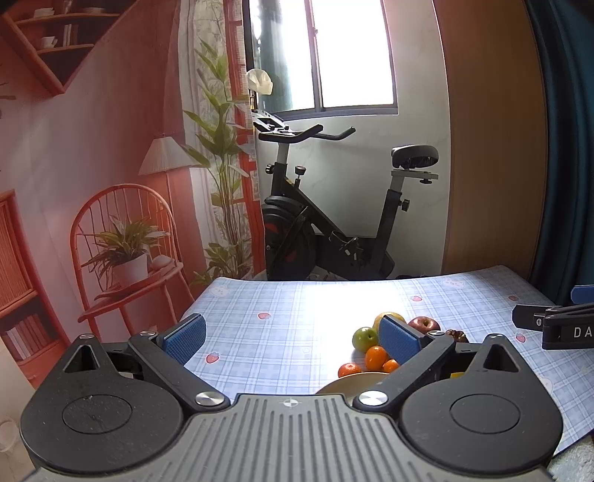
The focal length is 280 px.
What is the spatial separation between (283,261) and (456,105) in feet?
3.778

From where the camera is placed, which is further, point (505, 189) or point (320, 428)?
point (505, 189)

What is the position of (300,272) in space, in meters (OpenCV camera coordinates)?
(0.047, 0.107, 1.497)

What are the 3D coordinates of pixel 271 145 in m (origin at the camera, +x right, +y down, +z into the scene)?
(-0.121, -0.641, 1.586)

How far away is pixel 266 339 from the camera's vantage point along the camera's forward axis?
524mm

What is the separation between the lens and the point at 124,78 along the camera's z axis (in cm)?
65.3

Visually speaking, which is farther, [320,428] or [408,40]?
[408,40]

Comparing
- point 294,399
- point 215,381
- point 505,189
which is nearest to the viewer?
point 294,399

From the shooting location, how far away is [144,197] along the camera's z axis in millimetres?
834

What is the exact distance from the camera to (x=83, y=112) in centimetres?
57.4

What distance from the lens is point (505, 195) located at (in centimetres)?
60.9

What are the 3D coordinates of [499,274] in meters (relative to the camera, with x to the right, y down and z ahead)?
(0.596, 0.064, 0.632)

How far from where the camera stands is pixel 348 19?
4.131 ft

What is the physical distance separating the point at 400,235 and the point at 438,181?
37.0cm

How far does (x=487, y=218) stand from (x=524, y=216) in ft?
0.414

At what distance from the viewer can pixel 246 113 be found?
1154mm

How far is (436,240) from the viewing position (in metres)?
1.353

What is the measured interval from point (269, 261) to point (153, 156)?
35.02 inches

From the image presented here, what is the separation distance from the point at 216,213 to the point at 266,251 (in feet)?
1.546

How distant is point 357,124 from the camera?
4.380ft

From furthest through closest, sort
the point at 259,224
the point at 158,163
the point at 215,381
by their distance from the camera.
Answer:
1. the point at 259,224
2. the point at 158,163
3. the point at 215,381

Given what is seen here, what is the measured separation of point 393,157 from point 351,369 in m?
0.823

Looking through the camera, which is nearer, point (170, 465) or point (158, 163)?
point (170, 465)
